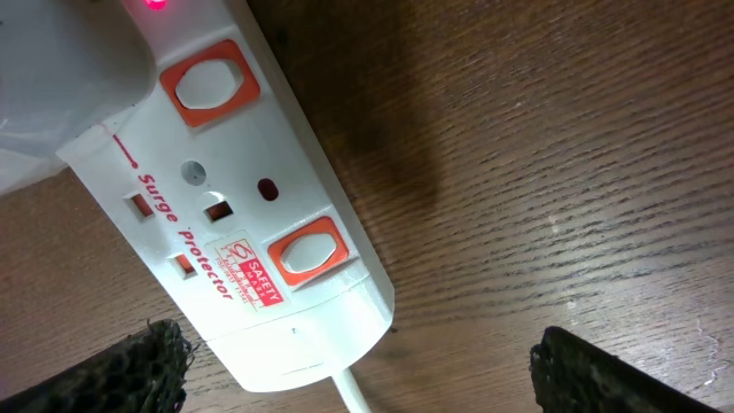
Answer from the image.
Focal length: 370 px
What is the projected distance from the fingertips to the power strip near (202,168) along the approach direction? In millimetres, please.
~27 millimetres
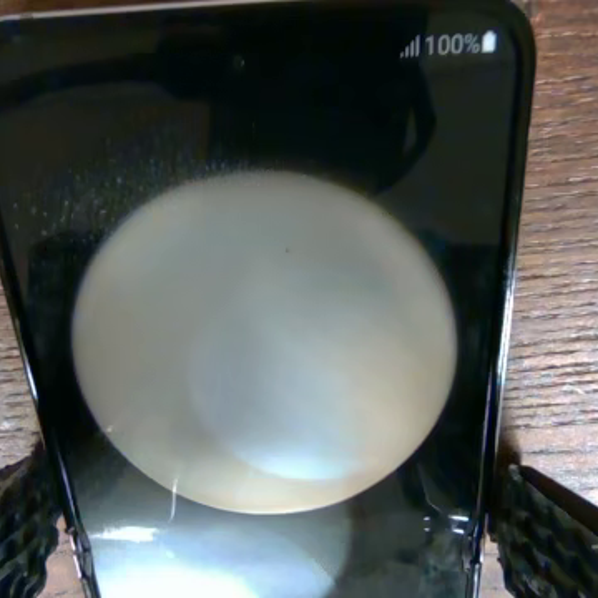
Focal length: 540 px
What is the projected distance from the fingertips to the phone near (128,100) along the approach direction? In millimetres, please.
~5 millimetres
